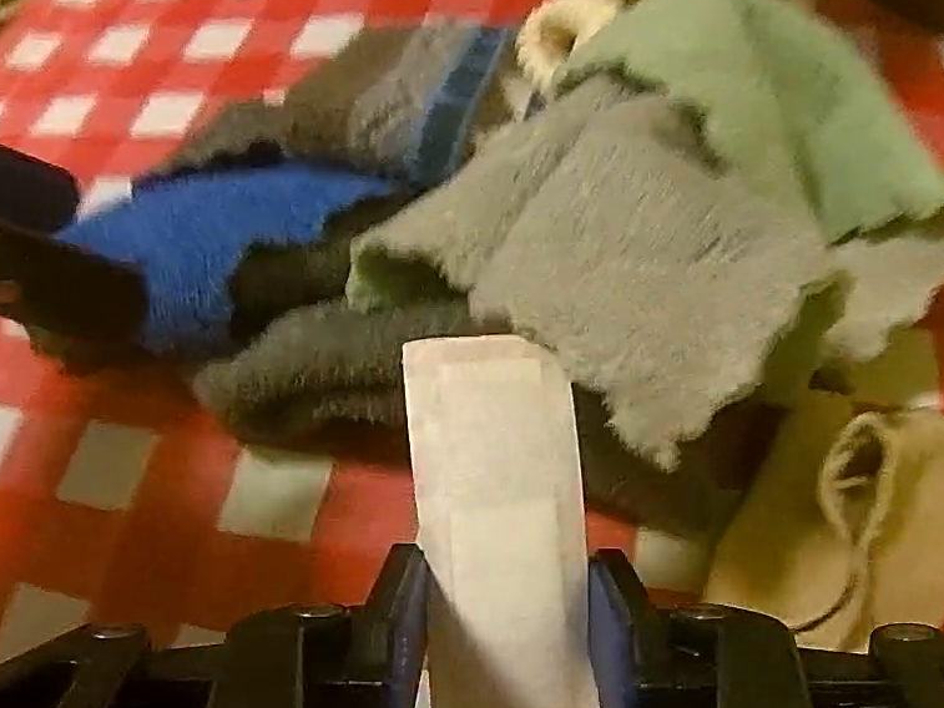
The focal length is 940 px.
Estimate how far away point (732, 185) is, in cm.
20.4
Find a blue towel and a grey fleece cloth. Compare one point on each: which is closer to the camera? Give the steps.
Blue towel: at (186, 231), depth ~ 25.2 cm
Grey fleece cloth: at (587, 231), depth ~ 19.5 cm
Compare the depths: 19.5 < 25.2
Closer to the camera: grey fleece cloth
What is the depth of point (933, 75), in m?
0.329
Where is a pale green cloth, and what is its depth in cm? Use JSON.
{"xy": [796, 112], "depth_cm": 23.6}
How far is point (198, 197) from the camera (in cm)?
26.4
